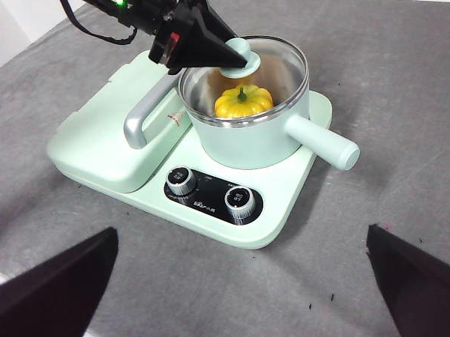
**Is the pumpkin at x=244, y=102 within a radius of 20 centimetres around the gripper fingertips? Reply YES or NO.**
NO

